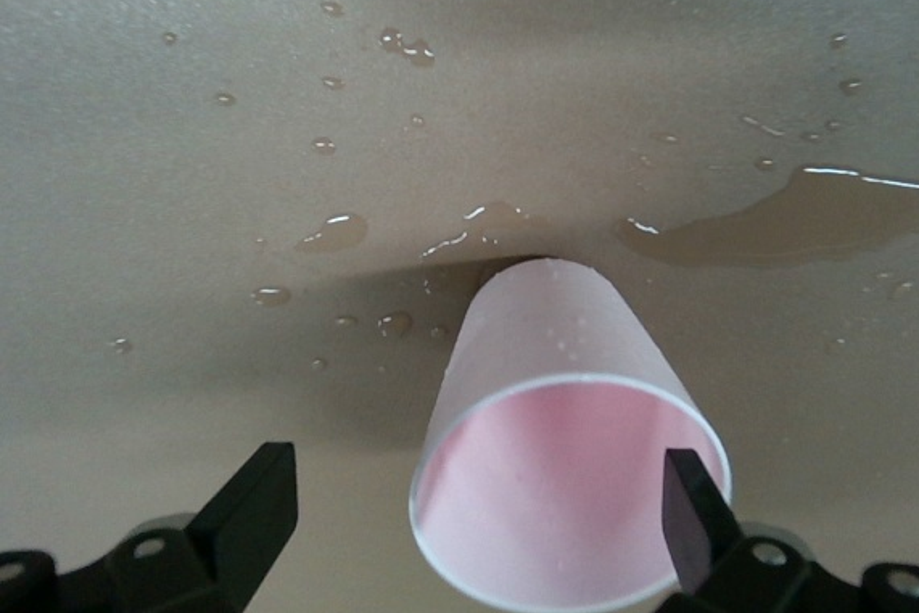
A card covers exactly one half of the image, right or left. Which half must it be if the spill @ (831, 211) is showing?
A: left
B: right
-> A
Which side of the cup, right or left from the camera's view, is farther from the spill for a hand to reach in?
A: right
B: left
-> B
Tearing strips off a print of this image starting at its bottom, which of the cup or the spill is torn away first?
A: the spill
B: the cup
-> B
